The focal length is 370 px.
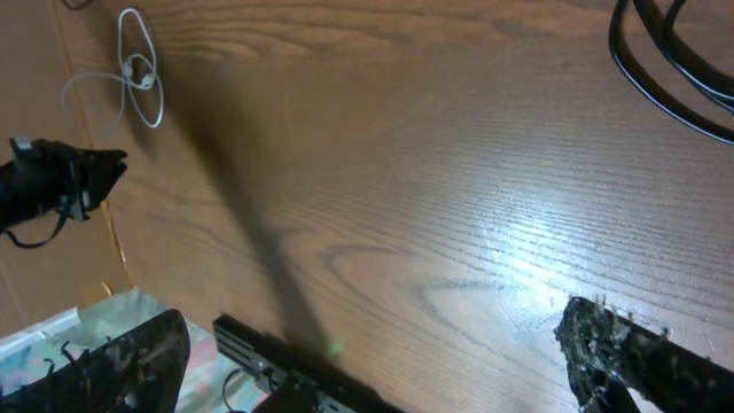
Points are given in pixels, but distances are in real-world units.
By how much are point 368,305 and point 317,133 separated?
187 mm

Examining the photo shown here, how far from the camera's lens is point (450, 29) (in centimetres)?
26.5

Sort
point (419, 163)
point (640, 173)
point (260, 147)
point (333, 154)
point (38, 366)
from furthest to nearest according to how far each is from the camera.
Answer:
1. point (38, 366)
2. point (260, 147)
3. point (333, 154)
4. point (419, 163)
5. point (640, 173)

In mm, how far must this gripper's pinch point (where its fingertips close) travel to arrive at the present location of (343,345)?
373

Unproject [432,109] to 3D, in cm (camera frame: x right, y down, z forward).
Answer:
(5.4, -7.4, 29.1)

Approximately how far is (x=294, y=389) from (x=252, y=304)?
0.135m

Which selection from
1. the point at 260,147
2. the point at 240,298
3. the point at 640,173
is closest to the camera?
the point at 640,173

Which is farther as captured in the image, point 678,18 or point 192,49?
point 192,49

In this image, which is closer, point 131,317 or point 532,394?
point 532,394

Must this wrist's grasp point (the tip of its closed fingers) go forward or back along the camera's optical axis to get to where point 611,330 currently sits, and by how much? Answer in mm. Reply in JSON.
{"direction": "back", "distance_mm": 19}

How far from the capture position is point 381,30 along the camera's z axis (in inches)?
11.67

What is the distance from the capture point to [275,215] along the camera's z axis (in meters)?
0.444

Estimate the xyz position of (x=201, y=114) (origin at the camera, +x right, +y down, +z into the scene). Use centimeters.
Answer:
(-20.7, -11.6, 47.3)

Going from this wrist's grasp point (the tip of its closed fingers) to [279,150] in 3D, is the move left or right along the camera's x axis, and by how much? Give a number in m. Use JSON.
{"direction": "left", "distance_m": 0.092}

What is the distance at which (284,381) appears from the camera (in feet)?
1.596

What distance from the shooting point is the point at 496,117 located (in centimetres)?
26.5

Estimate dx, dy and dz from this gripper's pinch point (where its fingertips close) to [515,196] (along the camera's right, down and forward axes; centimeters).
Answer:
(11.2, -4.1, 17.9)

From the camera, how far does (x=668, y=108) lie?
8.19 inches

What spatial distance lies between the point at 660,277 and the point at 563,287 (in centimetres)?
5.8

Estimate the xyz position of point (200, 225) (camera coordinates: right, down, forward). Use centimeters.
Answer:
(-24.5, 3.1, 55.8)

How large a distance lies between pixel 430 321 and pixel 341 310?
0.376ft

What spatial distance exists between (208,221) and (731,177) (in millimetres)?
548

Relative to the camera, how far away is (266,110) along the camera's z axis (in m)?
0.401

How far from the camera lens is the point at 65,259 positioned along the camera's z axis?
28.42 inches

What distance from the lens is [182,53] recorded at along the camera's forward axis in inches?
18.04

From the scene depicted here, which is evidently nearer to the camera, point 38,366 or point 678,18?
point 678,18

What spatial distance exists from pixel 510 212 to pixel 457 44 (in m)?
0.130
